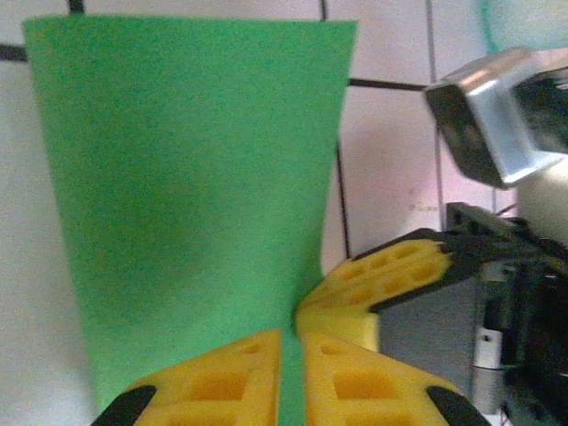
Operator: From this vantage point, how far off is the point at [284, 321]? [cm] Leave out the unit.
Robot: 14.4
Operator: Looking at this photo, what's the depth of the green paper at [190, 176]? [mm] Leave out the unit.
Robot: 114
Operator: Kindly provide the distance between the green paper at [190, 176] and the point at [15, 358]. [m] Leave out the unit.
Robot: 0.065
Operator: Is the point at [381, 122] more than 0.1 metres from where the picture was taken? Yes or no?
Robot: Yes.
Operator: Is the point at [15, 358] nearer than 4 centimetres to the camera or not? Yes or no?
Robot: No.
